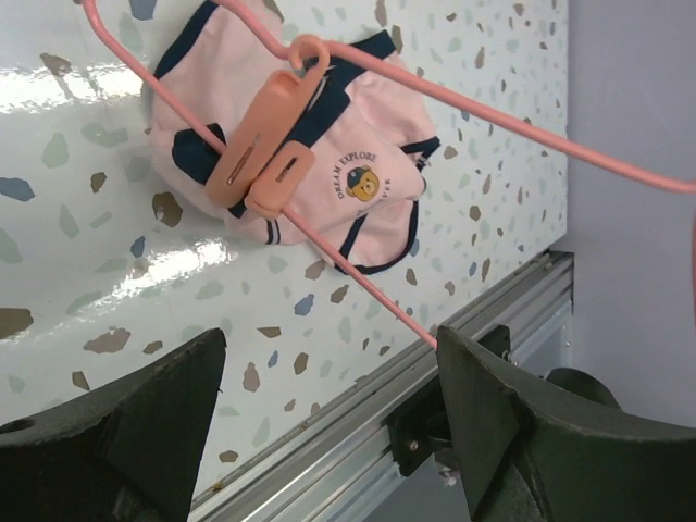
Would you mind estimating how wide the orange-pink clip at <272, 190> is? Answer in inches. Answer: My estimate is 0.5 in.
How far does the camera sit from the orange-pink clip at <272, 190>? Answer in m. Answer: Maybe 0.154 m.
